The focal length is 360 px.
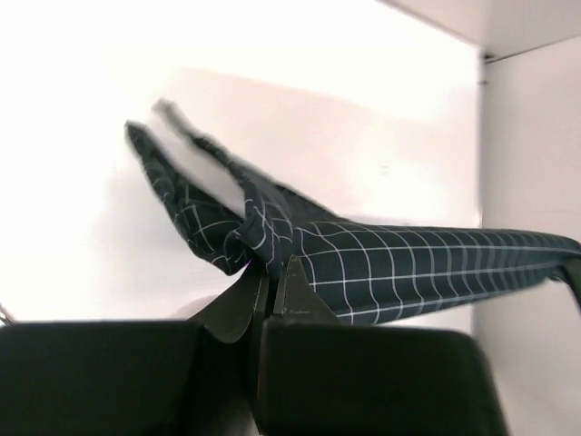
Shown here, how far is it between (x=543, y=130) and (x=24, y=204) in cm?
91.3

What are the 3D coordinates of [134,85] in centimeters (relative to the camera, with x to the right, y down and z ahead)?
(-17.9, -15.5, 40.6)

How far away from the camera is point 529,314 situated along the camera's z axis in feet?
2.53

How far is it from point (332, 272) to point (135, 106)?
34.7 cm

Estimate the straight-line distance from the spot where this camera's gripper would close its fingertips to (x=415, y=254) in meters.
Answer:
0.09

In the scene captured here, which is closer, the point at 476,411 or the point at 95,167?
the point at 476,411

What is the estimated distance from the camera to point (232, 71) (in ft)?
1.54

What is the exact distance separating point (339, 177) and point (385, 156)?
113 mm

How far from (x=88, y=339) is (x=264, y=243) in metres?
0.09

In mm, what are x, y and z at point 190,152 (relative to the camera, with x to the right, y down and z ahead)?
(-125, -86, 444)

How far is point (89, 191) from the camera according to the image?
0.39 meters

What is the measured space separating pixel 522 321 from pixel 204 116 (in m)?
0.79

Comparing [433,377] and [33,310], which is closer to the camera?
[433,377]

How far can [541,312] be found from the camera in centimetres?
75.1

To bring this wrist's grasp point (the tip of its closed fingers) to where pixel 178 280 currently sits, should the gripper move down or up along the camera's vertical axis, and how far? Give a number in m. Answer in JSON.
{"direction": "down", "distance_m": 0.056}

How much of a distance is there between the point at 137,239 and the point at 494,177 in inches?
31.01

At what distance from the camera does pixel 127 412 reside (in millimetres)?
29

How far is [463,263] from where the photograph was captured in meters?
0.23

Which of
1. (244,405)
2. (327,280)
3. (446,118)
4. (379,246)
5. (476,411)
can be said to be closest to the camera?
(476,411)

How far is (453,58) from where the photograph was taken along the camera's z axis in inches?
28.37

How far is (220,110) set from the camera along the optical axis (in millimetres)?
461

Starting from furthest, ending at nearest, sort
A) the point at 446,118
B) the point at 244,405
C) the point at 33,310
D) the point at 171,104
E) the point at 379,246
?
1. the point at 446,118
2. the point at 171,104
3. the point at 33,310
4. the point at 379,246
5. the point at 244,405

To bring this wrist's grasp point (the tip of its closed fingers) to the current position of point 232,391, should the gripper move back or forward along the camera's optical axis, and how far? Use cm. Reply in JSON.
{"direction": "back", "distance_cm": 9.1}

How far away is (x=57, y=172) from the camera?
1.213 feet

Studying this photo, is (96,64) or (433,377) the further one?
(96,64)

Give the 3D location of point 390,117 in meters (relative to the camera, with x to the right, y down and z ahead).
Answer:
(0.178, -0.184, 0.630)

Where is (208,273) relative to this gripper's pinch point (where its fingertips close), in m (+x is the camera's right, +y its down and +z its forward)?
(-0.100, 0.051, 0.313)
